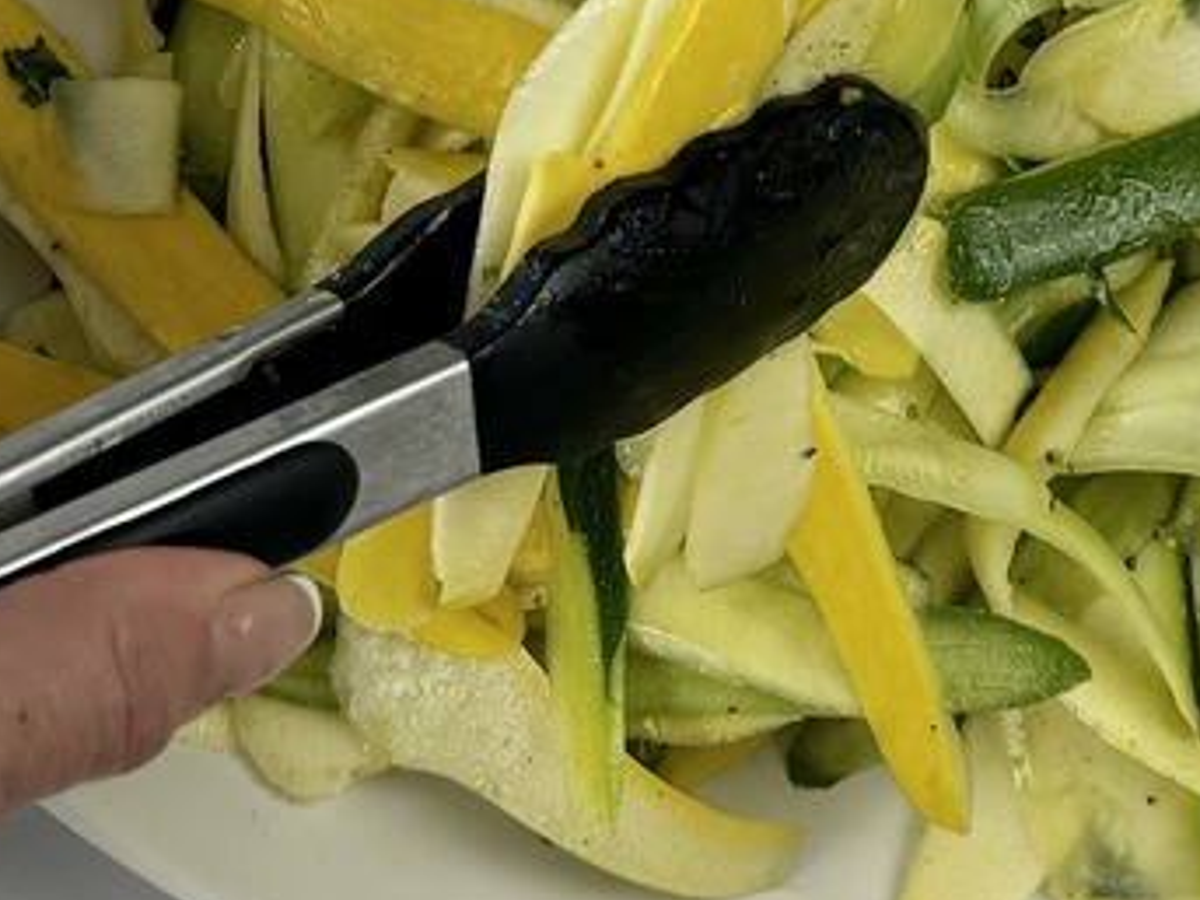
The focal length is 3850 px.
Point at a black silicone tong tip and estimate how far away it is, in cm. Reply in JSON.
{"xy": [694, 271], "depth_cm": 50.1}
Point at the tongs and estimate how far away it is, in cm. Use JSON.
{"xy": [446, 365], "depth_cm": 48.7}
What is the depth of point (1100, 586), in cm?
63.2
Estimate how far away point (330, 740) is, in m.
0.62
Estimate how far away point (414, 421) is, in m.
0.48
